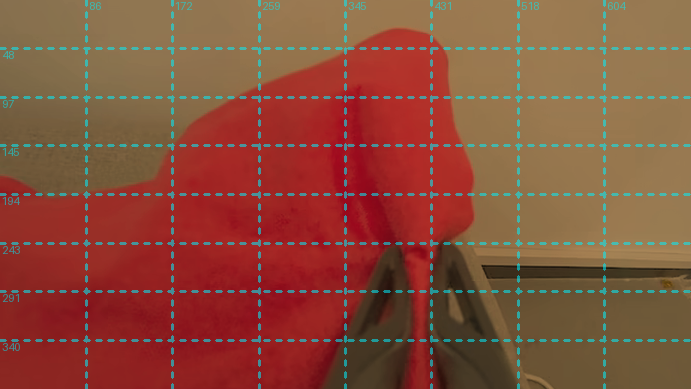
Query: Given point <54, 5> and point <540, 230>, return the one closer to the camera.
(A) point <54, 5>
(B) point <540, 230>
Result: A
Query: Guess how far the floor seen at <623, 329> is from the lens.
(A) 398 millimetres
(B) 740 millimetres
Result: B
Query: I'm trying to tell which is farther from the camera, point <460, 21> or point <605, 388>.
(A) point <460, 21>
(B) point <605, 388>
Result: B
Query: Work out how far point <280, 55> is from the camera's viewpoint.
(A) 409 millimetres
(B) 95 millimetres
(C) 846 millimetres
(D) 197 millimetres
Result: A
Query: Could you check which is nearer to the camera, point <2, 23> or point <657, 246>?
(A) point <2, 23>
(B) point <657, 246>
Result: A
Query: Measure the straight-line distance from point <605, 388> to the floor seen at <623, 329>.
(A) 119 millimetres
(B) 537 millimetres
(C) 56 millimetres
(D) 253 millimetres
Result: A
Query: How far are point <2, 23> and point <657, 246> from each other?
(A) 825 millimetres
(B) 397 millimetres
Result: A
